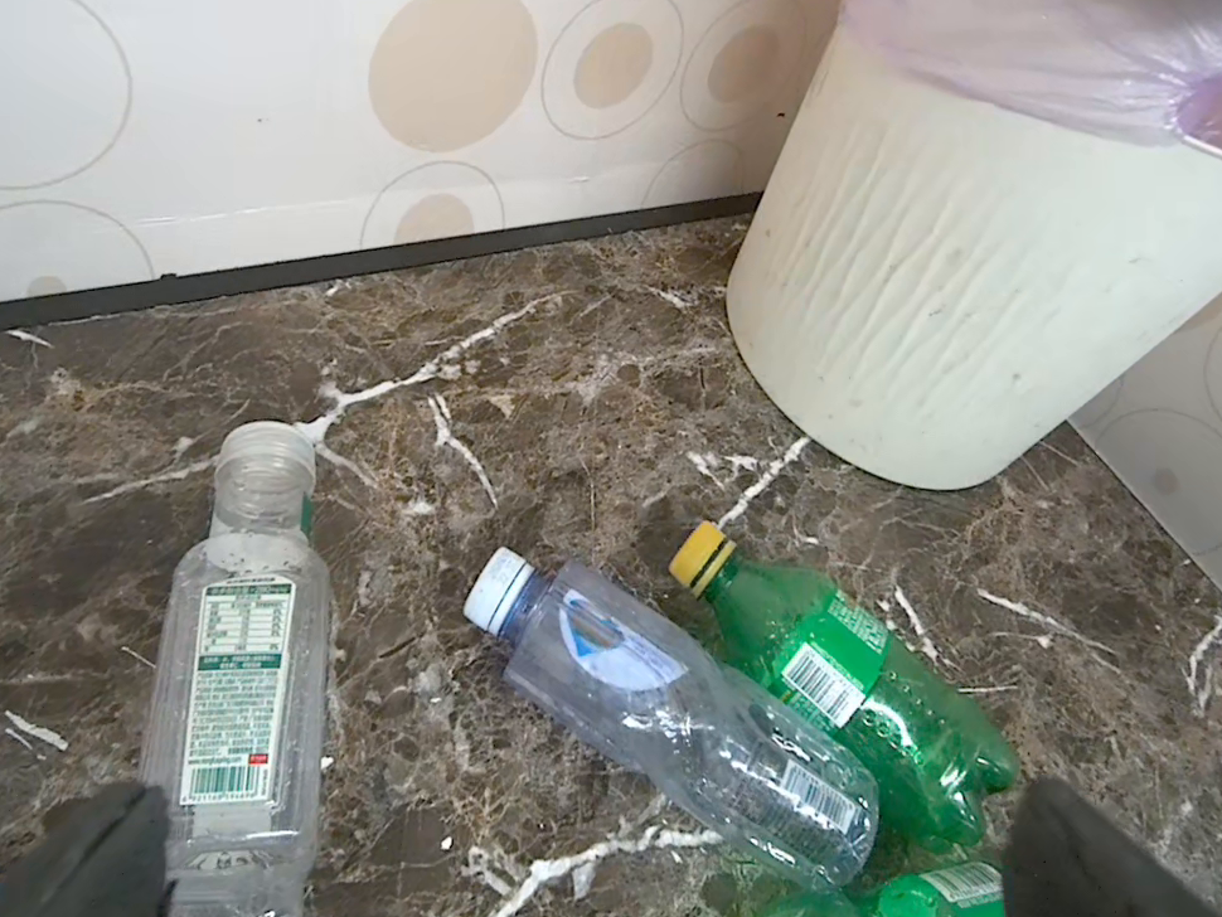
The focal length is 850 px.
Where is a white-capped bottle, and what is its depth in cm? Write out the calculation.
Position in the image: (242, 674)
Opposite edges: (141, 760), (320, 772)
Apparent size = √((320 − 141)² + (772 − 760)²) = 179 px
True size ≈ 5.5 cm
Distance from the camera = focal length × true size ÷ apparent size = 850 × 5.5 ÷ 179 = 26.1 cm
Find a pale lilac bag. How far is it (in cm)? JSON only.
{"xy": [998, 1], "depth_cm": 36.0}
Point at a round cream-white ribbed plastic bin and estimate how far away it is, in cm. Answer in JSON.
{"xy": [982, 253], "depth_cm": 40.3}
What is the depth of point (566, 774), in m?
0.36
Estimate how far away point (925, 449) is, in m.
0.49
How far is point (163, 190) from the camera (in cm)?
45.6
